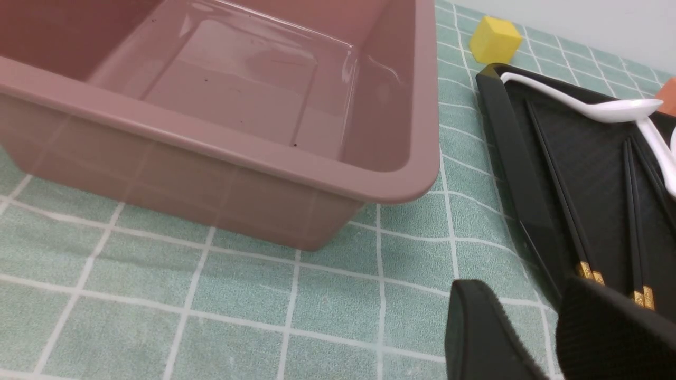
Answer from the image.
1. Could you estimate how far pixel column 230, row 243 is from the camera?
I'd say 9.9 in.
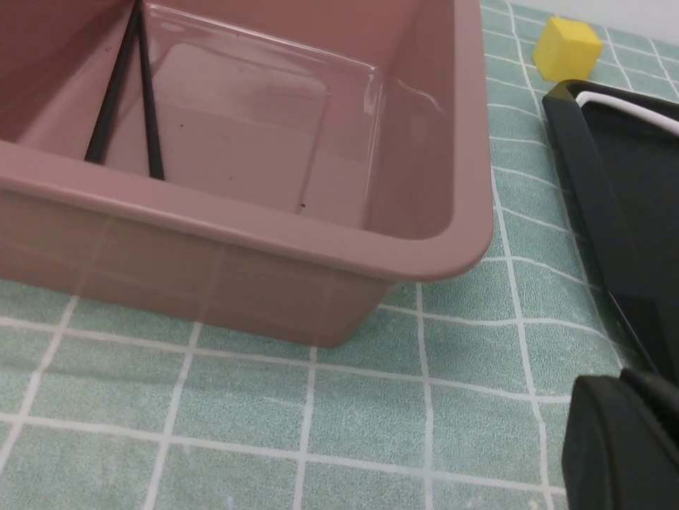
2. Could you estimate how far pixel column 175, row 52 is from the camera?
I'd say 15.7 in.
